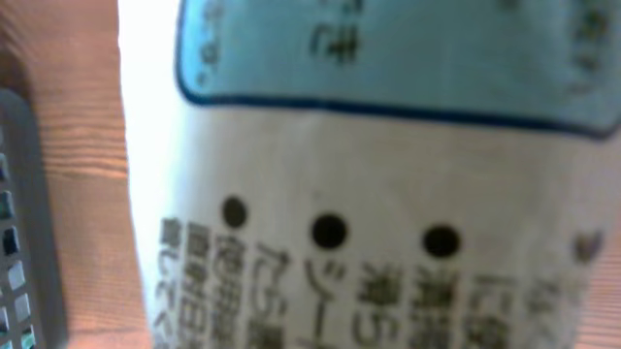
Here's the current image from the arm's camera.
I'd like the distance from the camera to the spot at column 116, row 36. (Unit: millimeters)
312 mm

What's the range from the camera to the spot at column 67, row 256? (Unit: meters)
0.365 m

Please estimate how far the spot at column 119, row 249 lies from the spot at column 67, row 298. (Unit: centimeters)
10.2 cm

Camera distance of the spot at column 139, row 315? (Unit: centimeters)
36.7 cm

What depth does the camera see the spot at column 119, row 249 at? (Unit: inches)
13.9 in

